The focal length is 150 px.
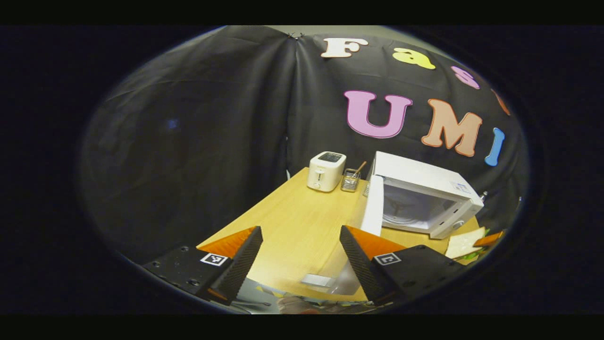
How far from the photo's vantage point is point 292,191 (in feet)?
2.062

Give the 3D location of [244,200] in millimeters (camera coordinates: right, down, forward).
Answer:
(-271, 154, 660)

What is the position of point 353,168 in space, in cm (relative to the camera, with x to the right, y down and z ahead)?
(26.4, -1.9, 74.5)

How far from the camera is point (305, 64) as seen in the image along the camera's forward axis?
2.060 feet

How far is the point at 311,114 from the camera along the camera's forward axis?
0.725 meters

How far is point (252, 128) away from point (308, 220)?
0.470m

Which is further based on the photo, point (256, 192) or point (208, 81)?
point (256, 192)

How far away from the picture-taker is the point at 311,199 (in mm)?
581

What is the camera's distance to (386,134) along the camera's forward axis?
0.596 metres

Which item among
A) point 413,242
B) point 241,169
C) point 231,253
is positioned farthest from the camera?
point 241,169

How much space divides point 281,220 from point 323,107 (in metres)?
0.617

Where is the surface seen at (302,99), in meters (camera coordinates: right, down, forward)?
(0.002, -0.423, 0.693)

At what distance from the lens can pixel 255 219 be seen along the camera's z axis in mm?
455

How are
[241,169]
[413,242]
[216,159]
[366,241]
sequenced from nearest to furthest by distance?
[366,241] → [413,242] → [216,159] → [241,169]

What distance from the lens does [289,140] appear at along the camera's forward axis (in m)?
0.809

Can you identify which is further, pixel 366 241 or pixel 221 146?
pixel 221 146

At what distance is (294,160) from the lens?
853mm

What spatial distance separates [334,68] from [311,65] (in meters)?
0.133

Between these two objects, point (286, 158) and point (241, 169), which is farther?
point (286, 158)

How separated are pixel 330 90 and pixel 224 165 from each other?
624mm

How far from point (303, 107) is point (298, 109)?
0.088 ft

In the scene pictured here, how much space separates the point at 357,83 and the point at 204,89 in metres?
0.639

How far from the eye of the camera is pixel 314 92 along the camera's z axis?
67.0 centimetres
